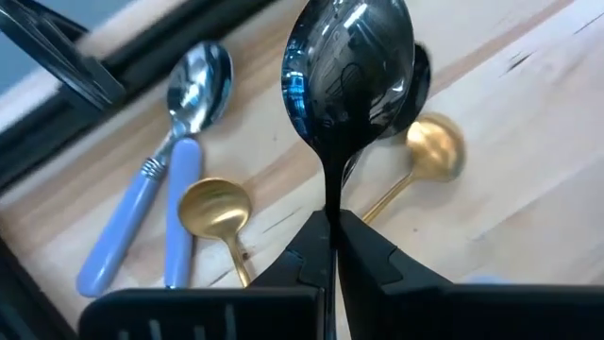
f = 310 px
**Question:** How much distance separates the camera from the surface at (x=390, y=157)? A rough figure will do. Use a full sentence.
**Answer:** Relative to the camera, the surface at (x=390, y=157) sits at a depth of 18 cm.

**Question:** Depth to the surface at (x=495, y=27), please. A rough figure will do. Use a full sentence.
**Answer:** The camera sees the surface at (x=495, y=27) at a depth of 17 cm.

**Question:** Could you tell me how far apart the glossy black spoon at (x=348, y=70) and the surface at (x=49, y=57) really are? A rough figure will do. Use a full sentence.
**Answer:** The straight-line distance between the glossy black spoon at (x=348, y=70) and the surface at (x=49, y=57) is 15 cm.

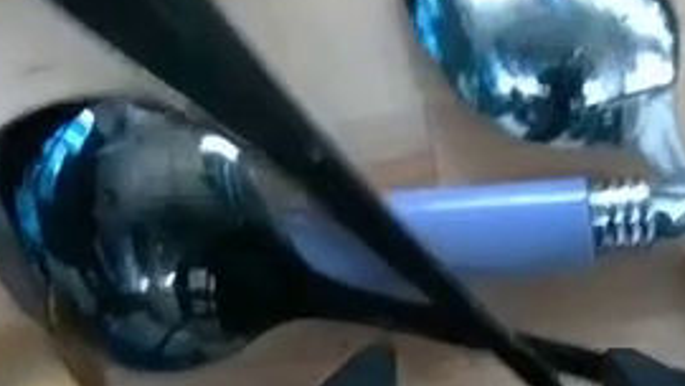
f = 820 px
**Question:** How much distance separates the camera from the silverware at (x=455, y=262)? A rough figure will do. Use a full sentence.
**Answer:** Relative to the camera, the silverware at (x=455, y=262) sits at a depth of 12 cm.

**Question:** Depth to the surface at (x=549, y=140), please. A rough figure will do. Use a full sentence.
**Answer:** The camera sees the surface at (x=549, y=140) at a depth of 12 cm.

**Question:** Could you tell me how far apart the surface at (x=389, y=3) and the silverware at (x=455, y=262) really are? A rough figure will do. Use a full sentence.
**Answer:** The straight-line distance between the surface at (x=389, y=3) and the silverware at (x=455, y=262) is 4 cm.

